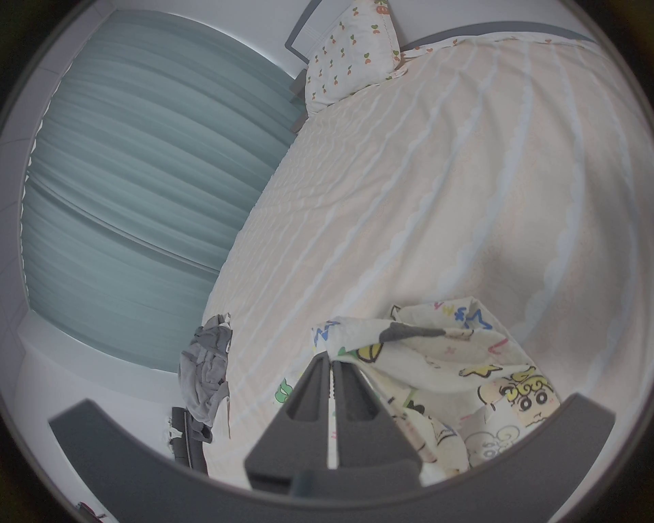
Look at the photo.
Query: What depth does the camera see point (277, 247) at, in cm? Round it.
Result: 47 cm
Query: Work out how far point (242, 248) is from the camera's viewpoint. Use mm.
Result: 830 mm
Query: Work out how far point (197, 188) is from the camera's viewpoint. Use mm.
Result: 1056 mm
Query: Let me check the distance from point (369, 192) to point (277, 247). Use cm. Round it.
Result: 29 cm
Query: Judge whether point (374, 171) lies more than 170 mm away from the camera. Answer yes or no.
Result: yes
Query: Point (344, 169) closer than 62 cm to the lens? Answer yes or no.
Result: yes
